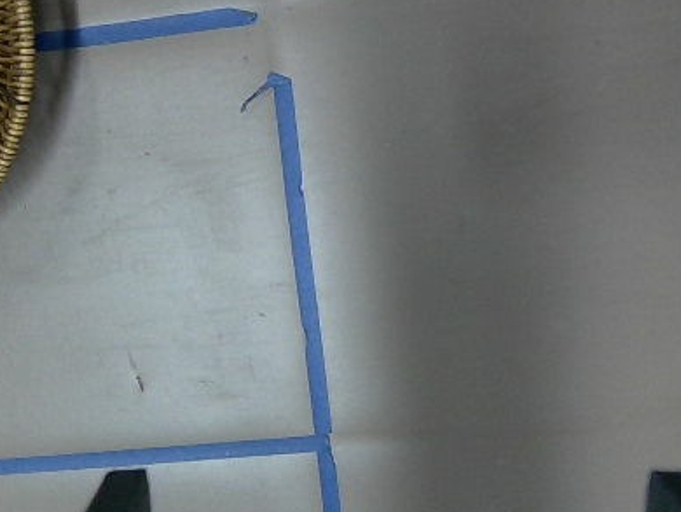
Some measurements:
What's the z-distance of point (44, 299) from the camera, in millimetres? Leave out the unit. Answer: 455
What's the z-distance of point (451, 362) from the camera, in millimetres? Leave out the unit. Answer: 453
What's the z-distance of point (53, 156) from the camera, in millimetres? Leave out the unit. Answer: 434
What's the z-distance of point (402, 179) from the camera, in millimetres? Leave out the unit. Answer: 429
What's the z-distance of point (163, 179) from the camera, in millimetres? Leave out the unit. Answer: 435
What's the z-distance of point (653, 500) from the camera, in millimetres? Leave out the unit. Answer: 135
